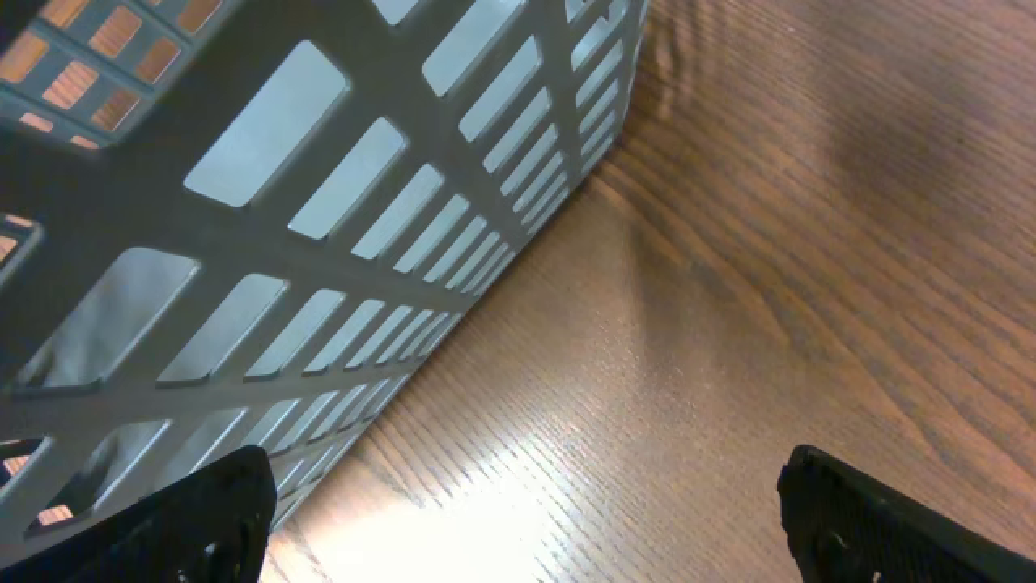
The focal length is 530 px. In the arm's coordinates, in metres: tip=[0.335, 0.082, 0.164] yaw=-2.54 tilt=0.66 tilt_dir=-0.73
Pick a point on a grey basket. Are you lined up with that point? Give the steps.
Grey basket: at (282, 191)
Spot straight below the gripper: (580, 423)
Offset right in the picture ≈ -0.039 m
Offset up in the picture ≈ 0.050 m
Picture right, in the arm's axes = (cos(yaw), sin(yaw)) = (cos(-2.54), sin(-2.54)) = (-0.824, -0.566)
Picture up, in the arm's axes = (-sin(yaw), cos(yaw)) = (0.566, -0.824)
Move = offset right × picture right + offset up × picture up = -0.039 × (-0.824, -0.566) + 0.050 × (0.566, -0.824) = (0.060, -0.019) m
Goal = tip + move = (0.335, 0.082) + (0.060, -0.019) = (0.395, 0.063) m
Length of the move = √(0.060² + (-0.019)²) = 0.063 m
Lined up (within 0.02 m)? 0.063 ≥ 0.02, so no
